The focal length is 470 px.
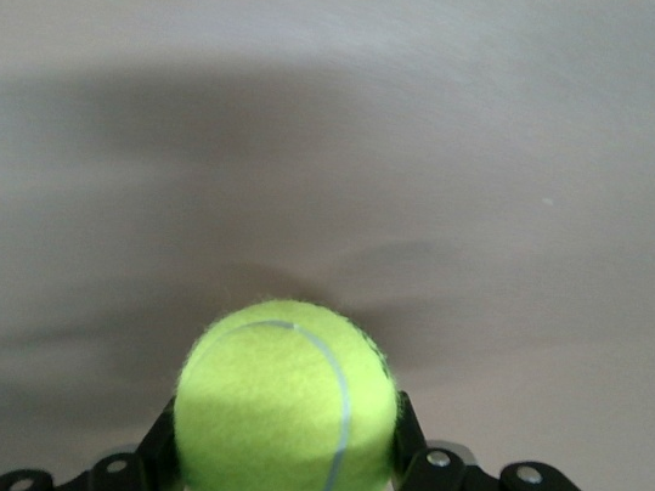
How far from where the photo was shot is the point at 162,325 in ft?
0.615

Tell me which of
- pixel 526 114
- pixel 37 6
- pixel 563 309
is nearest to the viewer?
pixel 37 6

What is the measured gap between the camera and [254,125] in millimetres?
165

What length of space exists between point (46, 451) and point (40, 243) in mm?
96

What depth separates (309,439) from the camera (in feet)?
0.370

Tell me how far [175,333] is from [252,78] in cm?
10.4

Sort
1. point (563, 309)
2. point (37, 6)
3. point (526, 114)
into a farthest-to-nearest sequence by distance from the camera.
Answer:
point (563, 309)
point (526, 114)
point (37, 6)

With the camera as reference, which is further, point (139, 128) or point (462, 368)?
point (462, 368)

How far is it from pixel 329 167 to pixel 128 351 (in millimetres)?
111

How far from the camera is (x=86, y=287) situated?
0.180m

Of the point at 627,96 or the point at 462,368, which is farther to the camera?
the point at 462,368

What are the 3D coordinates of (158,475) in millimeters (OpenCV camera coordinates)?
(-44, 61, 123)

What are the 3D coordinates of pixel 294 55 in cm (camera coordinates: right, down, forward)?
(-1.1, -6.5, 15.9)

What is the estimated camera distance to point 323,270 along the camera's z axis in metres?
0.185

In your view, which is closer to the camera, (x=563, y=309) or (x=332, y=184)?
(x=332, y=184)

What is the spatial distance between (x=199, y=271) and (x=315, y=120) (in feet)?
0.236

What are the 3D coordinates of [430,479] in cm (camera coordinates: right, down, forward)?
(2.3, 5.3, 10.6)

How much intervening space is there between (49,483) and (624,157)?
0.696 feet

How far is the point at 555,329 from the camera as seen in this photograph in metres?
0.201

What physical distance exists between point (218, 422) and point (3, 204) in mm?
119

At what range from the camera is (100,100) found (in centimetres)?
15.9

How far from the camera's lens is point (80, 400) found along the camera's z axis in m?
0.196

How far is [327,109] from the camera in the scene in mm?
166
